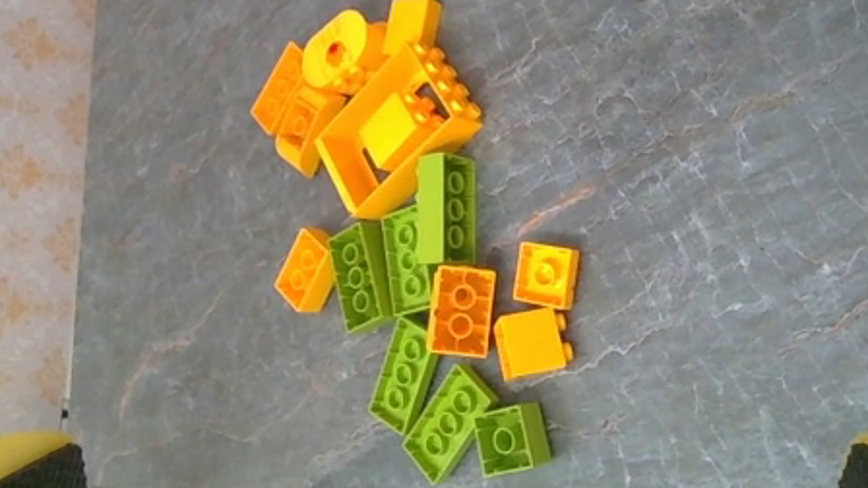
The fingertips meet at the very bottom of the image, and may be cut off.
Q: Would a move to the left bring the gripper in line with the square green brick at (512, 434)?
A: No
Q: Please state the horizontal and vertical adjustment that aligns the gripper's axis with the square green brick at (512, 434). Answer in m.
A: Right by 0.028 metres; down by 0.217 metres
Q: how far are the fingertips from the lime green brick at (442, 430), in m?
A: 0.355 metres
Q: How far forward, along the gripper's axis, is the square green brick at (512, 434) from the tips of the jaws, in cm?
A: 22.6 centimetres
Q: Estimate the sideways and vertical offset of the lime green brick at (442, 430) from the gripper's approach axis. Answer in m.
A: Left by 0.009 metres; down by 0.245 metres
